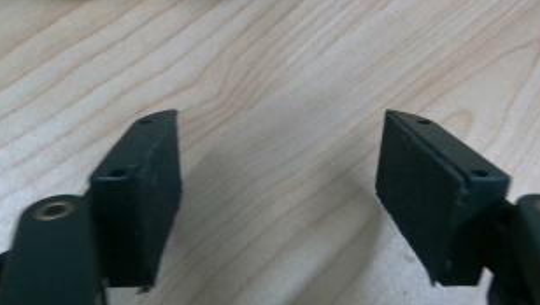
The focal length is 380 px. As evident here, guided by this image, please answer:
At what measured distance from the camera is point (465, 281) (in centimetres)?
7.7

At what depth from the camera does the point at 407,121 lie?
0.090m

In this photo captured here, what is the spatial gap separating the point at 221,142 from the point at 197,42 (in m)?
0.039

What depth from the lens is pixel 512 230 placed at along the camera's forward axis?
0.068 meters

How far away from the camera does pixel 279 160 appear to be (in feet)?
0.369

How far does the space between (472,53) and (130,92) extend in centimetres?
11.9

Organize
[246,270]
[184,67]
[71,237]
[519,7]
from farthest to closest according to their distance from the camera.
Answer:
[519,7]
[184,67]
[246,270]
[71,237]

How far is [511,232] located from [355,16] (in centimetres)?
9.7

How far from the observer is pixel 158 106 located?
0.116 meters

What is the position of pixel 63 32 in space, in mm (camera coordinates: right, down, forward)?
(-70, -41, 125)

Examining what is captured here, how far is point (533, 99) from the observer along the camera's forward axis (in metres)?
0.132

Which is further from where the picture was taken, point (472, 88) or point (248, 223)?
point (472, 88)

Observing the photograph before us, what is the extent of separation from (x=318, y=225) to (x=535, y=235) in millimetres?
53

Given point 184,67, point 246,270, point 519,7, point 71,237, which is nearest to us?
point 71,237

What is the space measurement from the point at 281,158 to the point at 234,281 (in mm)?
37

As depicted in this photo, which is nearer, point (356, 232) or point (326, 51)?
point (356, 232)

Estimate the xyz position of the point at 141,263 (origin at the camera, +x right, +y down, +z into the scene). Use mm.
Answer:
(-25, 21, 72)

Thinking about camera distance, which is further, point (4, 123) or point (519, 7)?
point (519, 7)

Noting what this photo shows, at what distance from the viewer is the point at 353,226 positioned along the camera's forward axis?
106 mm

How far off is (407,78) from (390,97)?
11 mm

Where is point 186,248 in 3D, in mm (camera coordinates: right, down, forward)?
(-22, 25, 99)

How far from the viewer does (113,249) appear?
7.1 cm

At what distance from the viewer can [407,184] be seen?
0.285 ft
